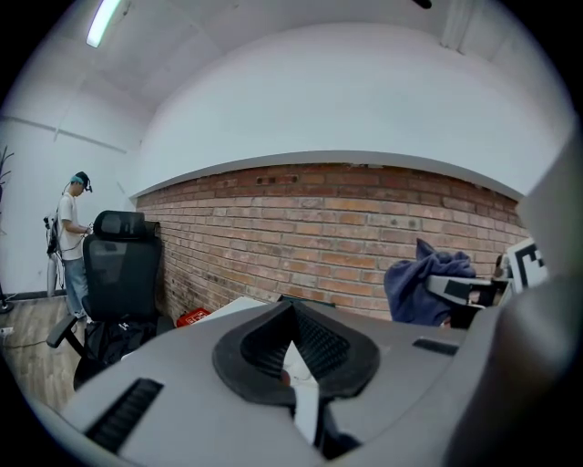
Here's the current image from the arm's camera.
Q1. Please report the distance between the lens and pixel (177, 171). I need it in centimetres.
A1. 76.2 cm

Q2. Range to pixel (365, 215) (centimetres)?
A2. 53.3 cm

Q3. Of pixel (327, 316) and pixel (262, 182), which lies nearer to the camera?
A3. Pixel (327, 316)

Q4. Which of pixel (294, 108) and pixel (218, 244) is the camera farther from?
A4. Pixel (218, 244)

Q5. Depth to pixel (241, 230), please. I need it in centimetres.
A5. 72.5 cm

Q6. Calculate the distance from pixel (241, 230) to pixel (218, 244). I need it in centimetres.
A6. 20.4 cm

